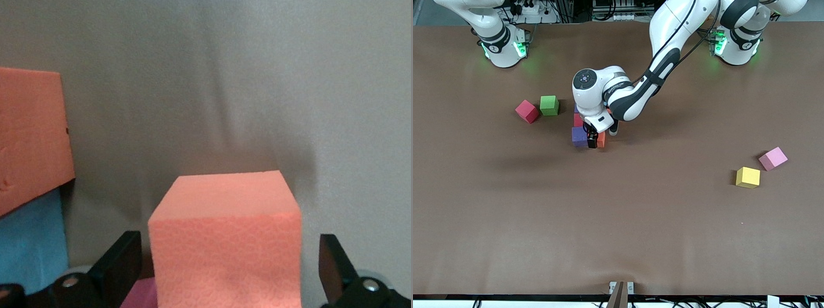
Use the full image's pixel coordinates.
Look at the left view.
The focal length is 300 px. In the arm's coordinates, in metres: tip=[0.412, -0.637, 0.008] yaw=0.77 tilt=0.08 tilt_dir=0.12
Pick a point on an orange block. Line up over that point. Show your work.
Orange block: pixel (223, 252)
Going straight down, the gripper lands at: (231, 249)
Offset right in the picture ≈ -0.002 m
Offset up in the picture ≈ 0.027 m
Picture right, in the arm's axes = (cos(yaw), sin(yaw)) = (cos(0.77), sin(0.77)) = (0.718, 0.696)
Picture up, in the arm's axes = (-sin(yaw), cos(yaw)) = (-0.696, 0.718)
Move = offset right × picture right + offset up × picture up = -0.002 × (0.718, 0.696) + 0.027 × (-0.696, 0.718) = (-0.020, 0.018) m
Target = tip + move = (0.412, -0.637) + (-0.020, 0.018) = (0.392, -0.619) m
Length of the move = √((-0.020)² + 0.018²) = 0.027 m
Lined up already (within 0.02 m)? 0.027 ≥ 0.02, so no
